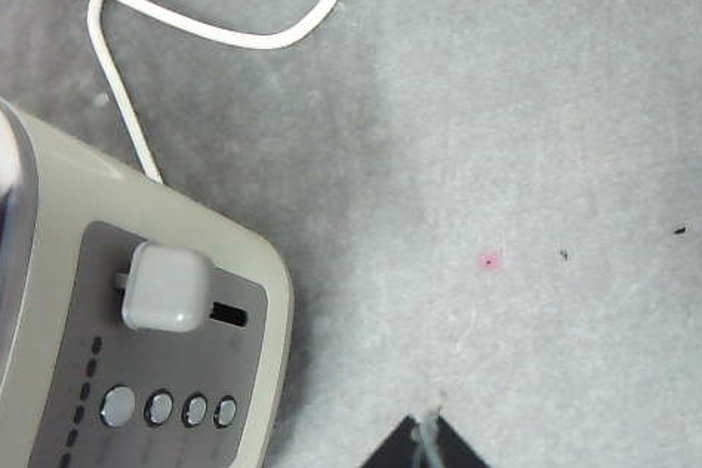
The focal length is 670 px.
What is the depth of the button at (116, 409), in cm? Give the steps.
True size ≈ 1.4 cm
Endpoints: (111, 427), (124, 387)
Size in pixels = √((124 - 111)² + (427 - 387)²) = 42 px
Distance = focal length · true size / size in pixels = 670 · 1.4 / 42 = 22.3 cm
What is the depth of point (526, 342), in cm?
32.1
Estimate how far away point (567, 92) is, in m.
0.338
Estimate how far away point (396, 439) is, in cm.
11.5
